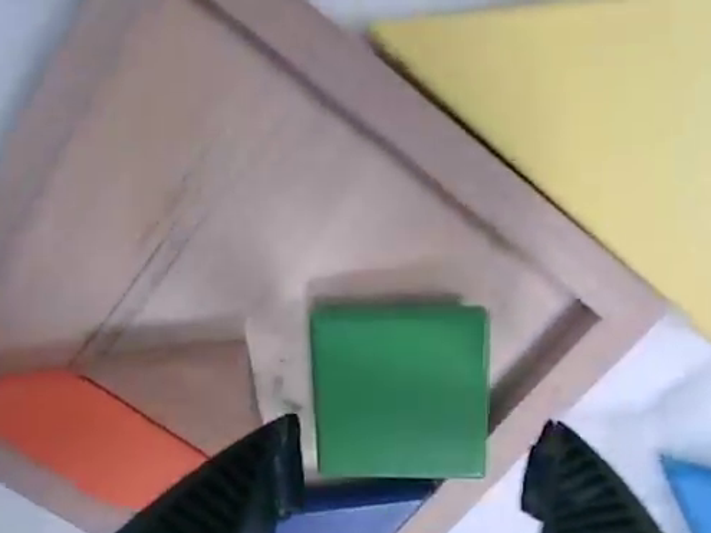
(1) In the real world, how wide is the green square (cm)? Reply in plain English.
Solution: To fit around the green square, the fingers should spread 3.5 cm.
